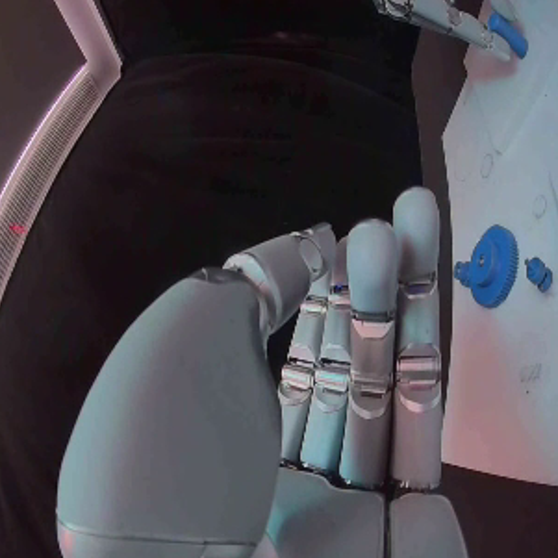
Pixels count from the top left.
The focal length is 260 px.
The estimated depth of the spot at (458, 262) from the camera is 24.6 cm.
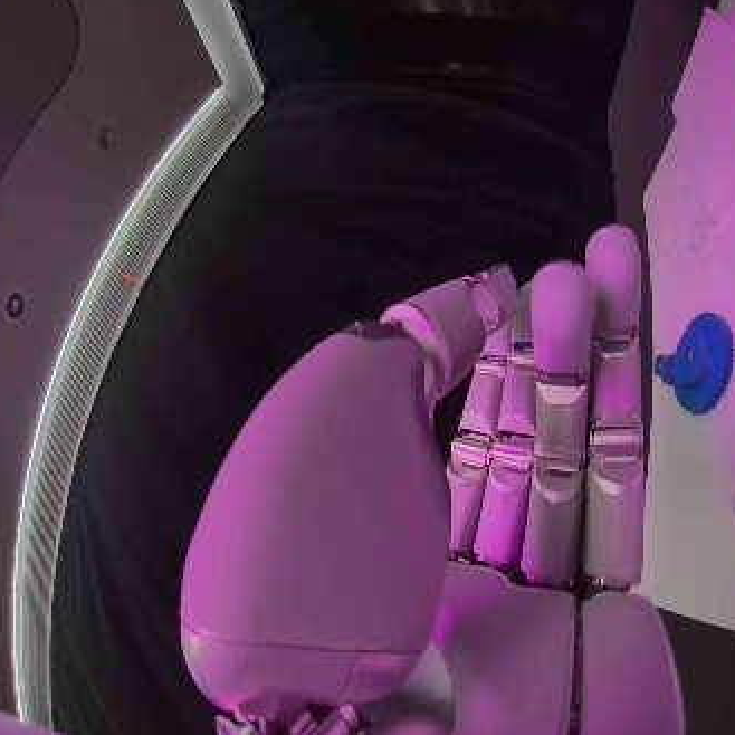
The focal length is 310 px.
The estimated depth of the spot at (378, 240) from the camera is 80.2 cm.
